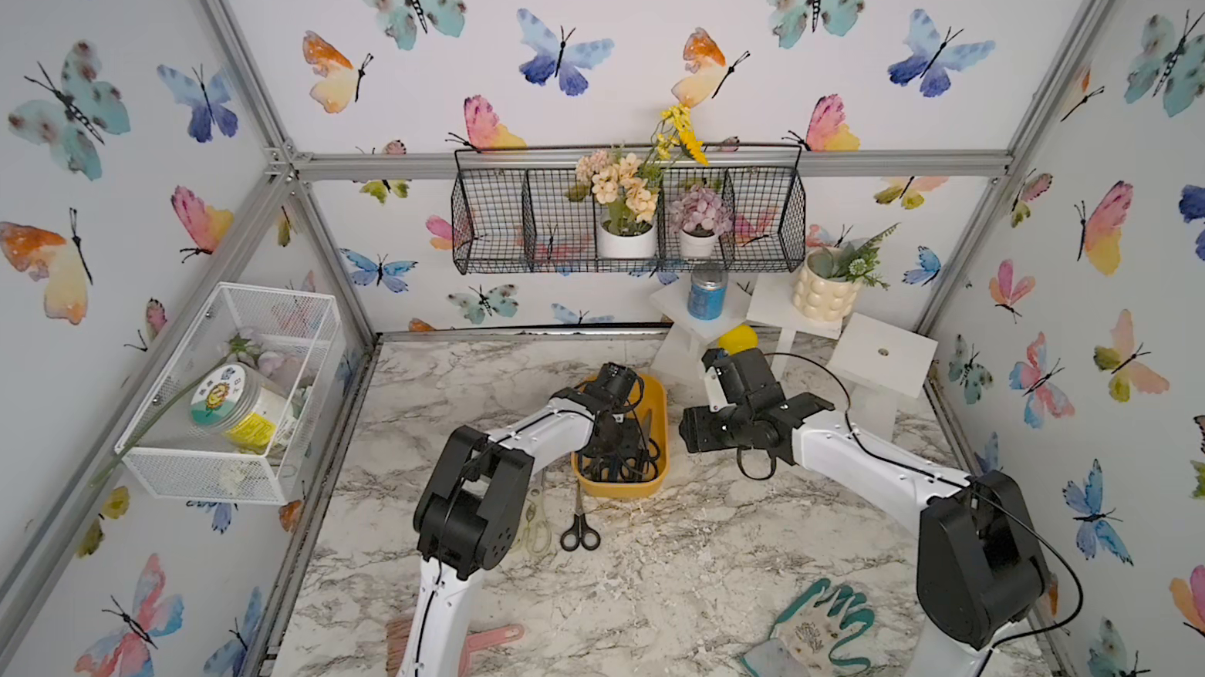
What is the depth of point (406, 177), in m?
1.004
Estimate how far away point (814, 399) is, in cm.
68.7
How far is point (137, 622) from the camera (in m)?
0.688
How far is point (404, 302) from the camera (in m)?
1.210
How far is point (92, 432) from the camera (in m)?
0.602
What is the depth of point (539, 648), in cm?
84.3
